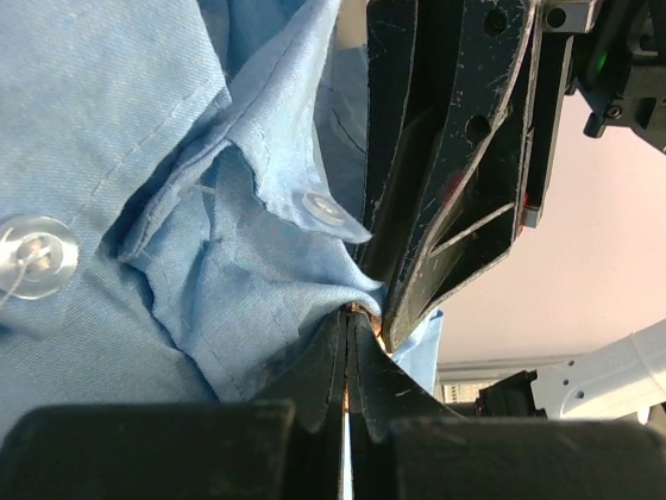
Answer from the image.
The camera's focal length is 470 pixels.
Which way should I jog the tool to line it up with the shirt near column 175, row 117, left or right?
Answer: Pretty sure it's left.
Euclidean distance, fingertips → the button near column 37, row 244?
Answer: About 3.7in from the button near column 37, row 244.
